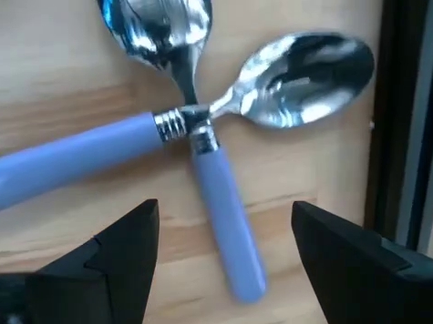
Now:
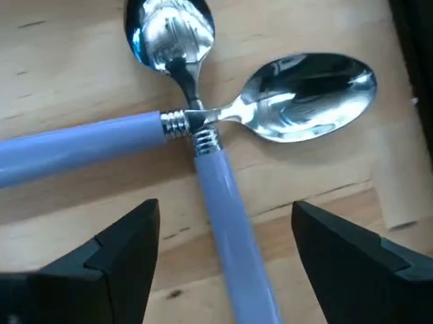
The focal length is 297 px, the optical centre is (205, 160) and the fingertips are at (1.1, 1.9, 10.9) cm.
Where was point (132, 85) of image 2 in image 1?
[103, 64]
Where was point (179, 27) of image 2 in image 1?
[169, 1]
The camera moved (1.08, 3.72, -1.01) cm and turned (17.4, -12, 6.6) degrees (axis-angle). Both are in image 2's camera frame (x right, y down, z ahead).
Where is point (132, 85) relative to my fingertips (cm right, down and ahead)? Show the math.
In image 1: (103, 64)
Lens distortion: small
Without the rotation = (103, 64) rotated by (-17.4, 12, -6.6) degrees = (168, 167)
Parallax in y = 167 - 85 = 82 px
Pixels from centre = 167 - 160 = 7 px
Depth = (focal length * move down - pixels from centre * move ahead) / parallax = (297 * 3.72 - 7 * (-1.01)) / 82 = (1104.84 - (-7.07)) / 82 = 1111.91 / 82 = 13.6 cm
Right of the camera = (x - centre x) * depth / focal length = (132 - 205) * 13.6 / 297 = -3.3 cm
Down from the camera = (y - centre y) * depth / focal length = (85 - 160) * 13.6 / 297 = -3.4 cm
From the fingertips = (right, down, depth) - fingertips = (-3.3, -3.4, 13.6) - (1.1, 1.9, 10.9) = (-4.4, -5.3, 2.7) cm
Between the fingers? no
